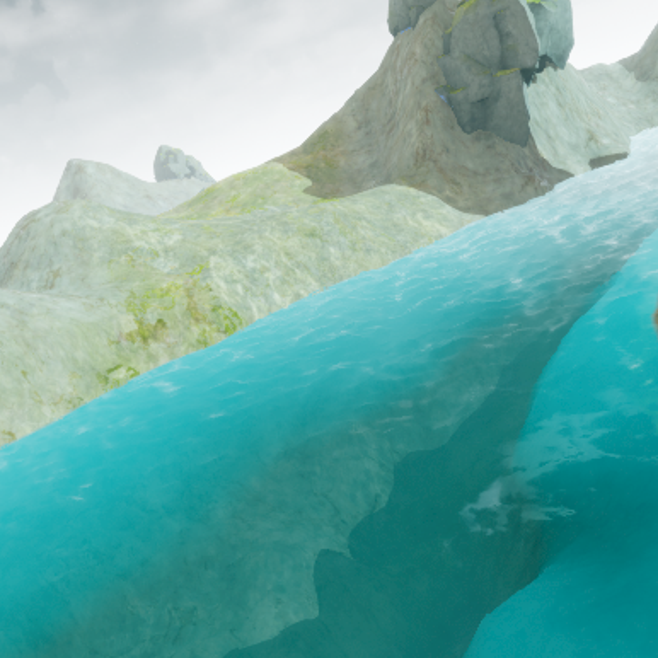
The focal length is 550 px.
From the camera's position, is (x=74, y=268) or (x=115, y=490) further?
(x=74, y=268)

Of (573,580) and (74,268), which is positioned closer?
(573,580)

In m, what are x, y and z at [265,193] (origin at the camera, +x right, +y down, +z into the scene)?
(-4.92, -10.27, 42.26)

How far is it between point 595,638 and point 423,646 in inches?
445

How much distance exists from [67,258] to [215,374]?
39.1 ft

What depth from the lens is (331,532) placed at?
20.0m

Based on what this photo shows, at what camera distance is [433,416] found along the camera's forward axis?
24545 mm

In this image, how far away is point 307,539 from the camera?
18744 mm

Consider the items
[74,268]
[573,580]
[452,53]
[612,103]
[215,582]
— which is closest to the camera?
[573,580]

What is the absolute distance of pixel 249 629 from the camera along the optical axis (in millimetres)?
16117

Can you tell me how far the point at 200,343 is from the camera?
25126 millimetres

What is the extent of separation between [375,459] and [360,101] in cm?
3624

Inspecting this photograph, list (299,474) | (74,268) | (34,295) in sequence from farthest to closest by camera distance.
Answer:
(74,268) → (34,295) → (299,474)

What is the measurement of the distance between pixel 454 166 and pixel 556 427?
27516mm

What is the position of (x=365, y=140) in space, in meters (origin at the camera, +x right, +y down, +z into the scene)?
(3.03, -15.63, 46.50)

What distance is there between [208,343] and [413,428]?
1009 cm

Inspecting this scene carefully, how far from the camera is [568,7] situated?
4391cm

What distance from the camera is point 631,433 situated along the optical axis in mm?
13442

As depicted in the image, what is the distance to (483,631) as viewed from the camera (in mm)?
10584

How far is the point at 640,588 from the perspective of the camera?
30.0 ft

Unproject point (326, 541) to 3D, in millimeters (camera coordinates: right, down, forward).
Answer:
(-102, 7657, 19238)

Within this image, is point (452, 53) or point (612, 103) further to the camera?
point (612, 103)

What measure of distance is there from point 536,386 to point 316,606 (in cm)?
1138
